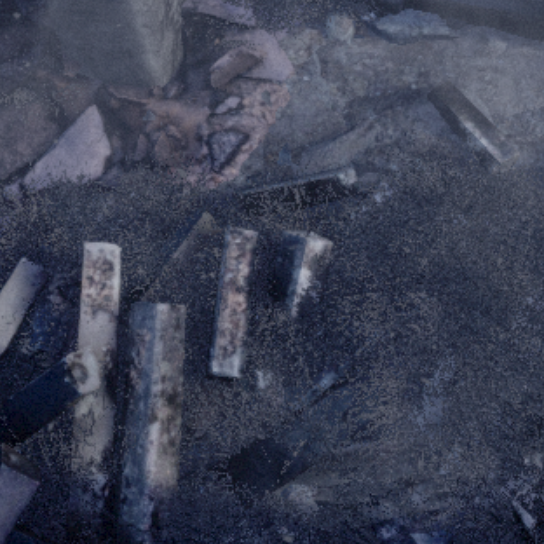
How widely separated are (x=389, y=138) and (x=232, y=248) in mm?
1607

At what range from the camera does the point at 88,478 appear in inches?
116

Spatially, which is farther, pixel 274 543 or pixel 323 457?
pixel 323 457

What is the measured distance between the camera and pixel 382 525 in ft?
9.88

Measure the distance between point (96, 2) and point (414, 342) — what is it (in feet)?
9.84

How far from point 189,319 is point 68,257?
3.00ft

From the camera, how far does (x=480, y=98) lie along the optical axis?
433 cm

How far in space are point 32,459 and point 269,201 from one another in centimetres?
204

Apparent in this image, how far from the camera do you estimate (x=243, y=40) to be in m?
4.52

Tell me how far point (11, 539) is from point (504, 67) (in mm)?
4561

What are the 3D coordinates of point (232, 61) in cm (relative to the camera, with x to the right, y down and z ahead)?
(-31, -166, 419)

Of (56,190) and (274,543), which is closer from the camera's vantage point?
(274,543)

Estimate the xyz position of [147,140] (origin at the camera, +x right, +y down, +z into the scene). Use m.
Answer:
(-0.96, -1.02, 4.09)

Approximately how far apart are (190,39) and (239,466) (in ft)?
10.5

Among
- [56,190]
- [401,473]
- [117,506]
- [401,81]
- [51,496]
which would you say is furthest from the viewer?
[401,81]

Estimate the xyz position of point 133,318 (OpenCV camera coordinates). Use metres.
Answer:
(-0.78, 0.24, 3.09)

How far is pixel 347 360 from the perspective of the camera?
3368 mm

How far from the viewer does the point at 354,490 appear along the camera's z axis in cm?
303

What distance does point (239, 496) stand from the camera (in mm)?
3045

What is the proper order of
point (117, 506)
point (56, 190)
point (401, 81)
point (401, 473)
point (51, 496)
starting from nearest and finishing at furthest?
point (51, 496), point (117, 506), point (401, 473), point (56, 190), point (401, 81)

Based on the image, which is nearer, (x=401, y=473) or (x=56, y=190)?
(x=401, y=473)

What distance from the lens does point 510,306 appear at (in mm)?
3390

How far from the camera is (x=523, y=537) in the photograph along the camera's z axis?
122 inches
